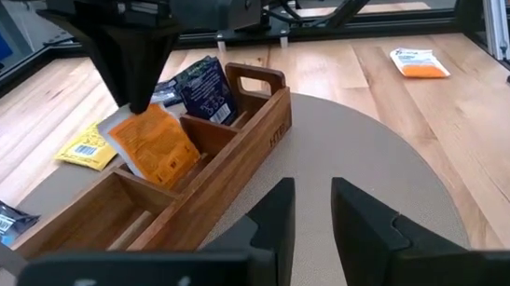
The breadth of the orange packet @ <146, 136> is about seventy-four millimetres.
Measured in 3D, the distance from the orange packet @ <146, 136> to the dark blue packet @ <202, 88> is seventy-four millimetres.
